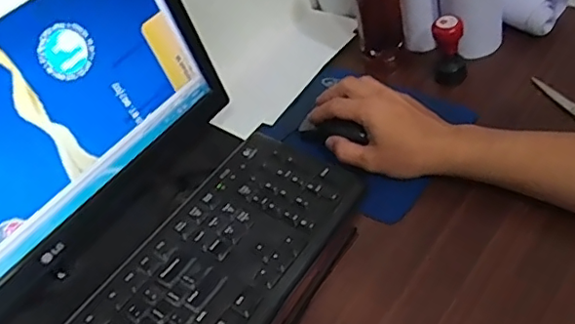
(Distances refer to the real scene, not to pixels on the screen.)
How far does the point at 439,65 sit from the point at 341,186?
0.676 feet

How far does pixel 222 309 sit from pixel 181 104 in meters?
0.199

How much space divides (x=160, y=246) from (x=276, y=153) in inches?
5.72

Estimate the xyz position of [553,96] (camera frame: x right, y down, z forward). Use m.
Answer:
(0.286, -0.071, 0.573)

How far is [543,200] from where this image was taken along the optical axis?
474 millimetres

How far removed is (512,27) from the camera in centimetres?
65.1

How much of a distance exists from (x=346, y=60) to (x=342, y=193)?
225 millimetres

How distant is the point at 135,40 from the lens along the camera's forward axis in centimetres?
49.9

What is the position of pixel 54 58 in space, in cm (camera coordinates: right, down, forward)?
(-17.5, -7.8, 45.0)

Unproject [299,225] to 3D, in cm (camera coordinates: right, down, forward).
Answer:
(1.2, 5.9, 51.8)

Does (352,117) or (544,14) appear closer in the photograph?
(352,117)

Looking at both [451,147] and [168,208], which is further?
[168,208]

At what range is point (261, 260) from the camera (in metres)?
0.502

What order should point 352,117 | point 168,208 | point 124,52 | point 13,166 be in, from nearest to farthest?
point 13,166 < point 124,52 < point 352,117 < point 168,208

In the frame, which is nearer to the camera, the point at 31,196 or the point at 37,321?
the point at 31,196

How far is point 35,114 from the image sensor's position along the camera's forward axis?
0.449m

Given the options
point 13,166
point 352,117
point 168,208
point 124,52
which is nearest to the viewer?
point 13,166

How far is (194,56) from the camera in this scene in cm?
54.3

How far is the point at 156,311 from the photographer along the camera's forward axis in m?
0.488

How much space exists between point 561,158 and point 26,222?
1.446 ft

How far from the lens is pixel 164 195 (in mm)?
612

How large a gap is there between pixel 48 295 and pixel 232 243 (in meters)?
0.187

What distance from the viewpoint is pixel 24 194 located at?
46.1 cm
